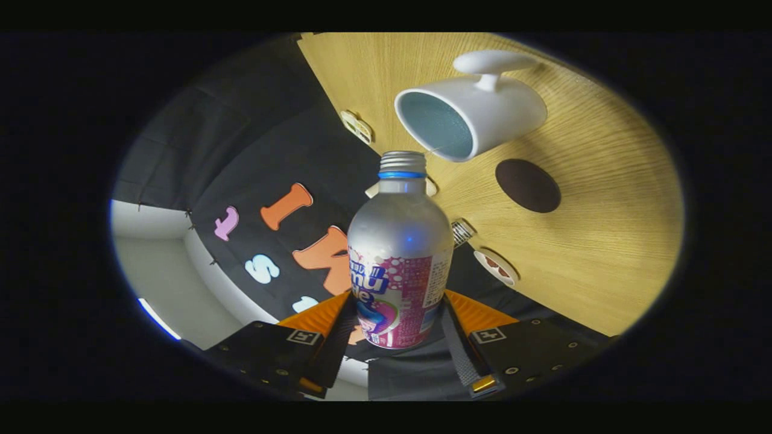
the bottle grasp width (centimetres): 5.7
3D dist the cup at pixel (483, 108) to the coaster at pixel (528, 185) (centimetres): 14.6
closest between the bottle and the coaster: bottle
